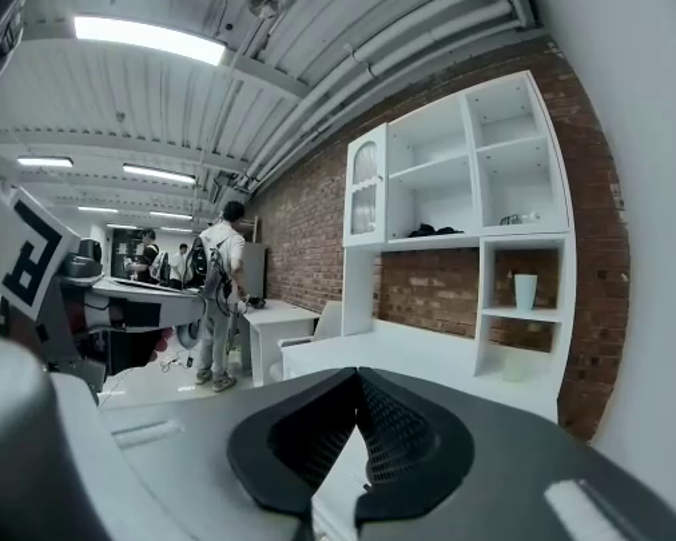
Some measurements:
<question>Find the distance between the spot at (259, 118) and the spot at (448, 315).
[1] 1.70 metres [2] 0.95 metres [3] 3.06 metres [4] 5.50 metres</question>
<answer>3</answer>
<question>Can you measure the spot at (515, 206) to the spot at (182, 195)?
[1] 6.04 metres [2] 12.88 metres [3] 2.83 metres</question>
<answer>1</answer>
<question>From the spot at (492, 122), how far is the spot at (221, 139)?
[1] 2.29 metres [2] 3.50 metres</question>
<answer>2</answer>
